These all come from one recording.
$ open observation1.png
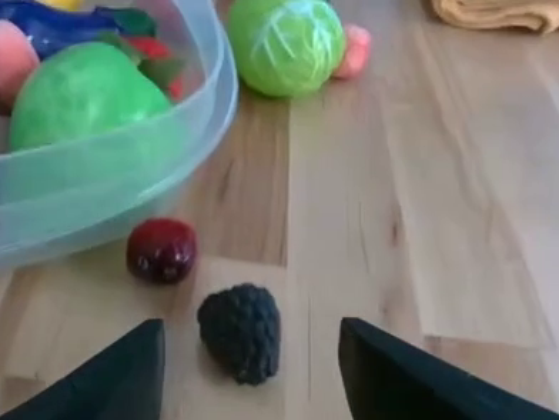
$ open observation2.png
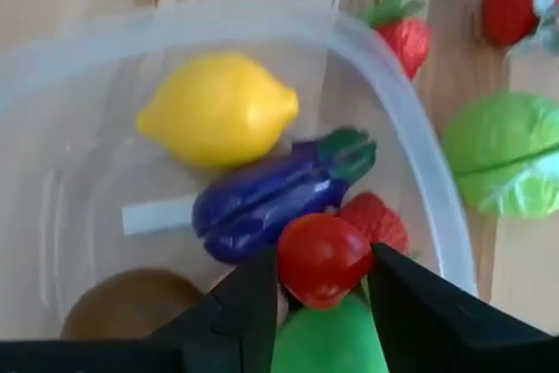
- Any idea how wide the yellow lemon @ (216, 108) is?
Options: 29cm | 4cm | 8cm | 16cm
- 4cm
